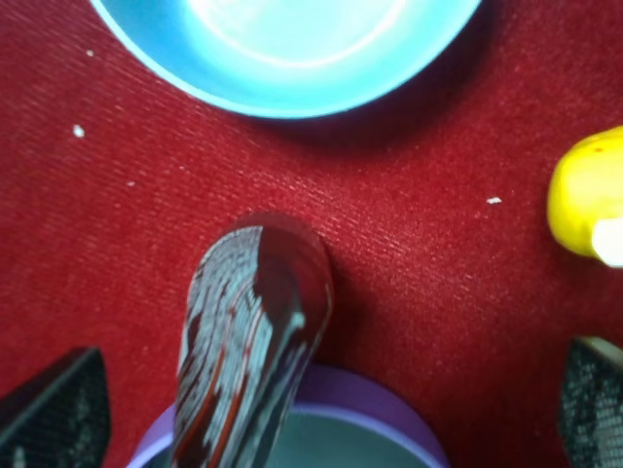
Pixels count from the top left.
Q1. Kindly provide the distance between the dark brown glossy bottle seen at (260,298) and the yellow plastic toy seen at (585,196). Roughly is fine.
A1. 97 mm

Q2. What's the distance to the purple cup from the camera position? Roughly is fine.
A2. 211 mm

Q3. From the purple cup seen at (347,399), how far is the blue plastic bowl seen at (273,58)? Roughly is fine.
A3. 122 mm

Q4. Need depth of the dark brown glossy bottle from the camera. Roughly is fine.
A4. 117 mm

